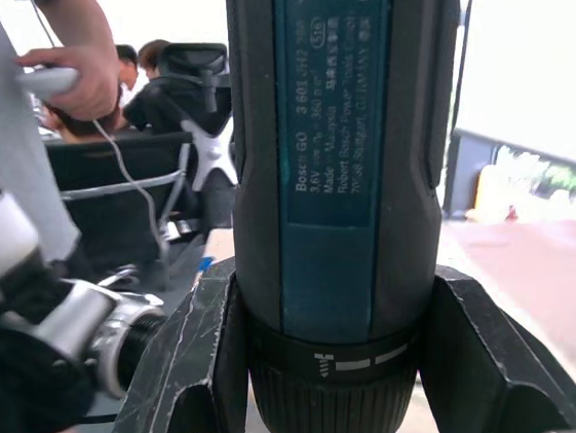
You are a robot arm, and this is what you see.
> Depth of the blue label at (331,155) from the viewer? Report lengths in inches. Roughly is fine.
approx. 2 inches
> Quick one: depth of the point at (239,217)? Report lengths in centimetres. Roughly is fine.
approx. 7 centimetres
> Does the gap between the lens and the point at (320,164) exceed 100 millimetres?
no
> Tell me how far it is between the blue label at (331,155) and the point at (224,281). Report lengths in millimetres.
approx. 33 millimetres
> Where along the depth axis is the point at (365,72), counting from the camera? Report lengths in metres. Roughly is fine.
approx. 0.06 metres
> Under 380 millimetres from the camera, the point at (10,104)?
no
